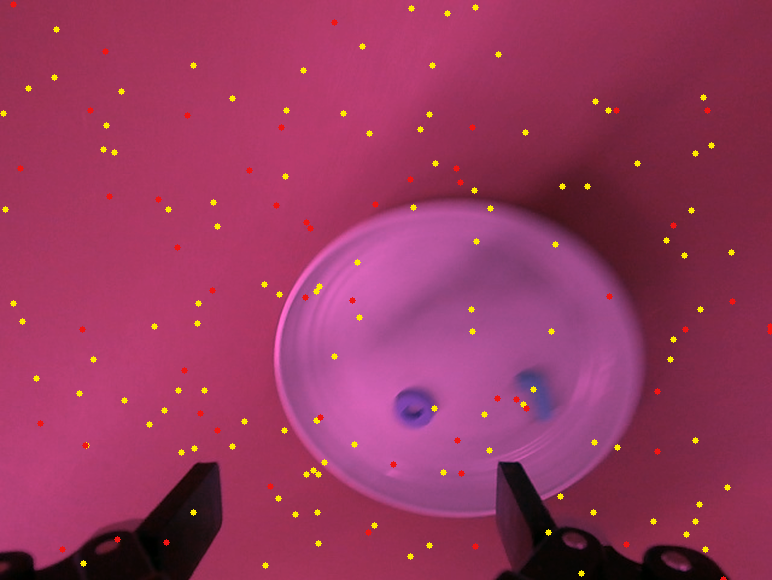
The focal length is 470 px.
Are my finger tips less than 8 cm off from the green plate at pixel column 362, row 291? No
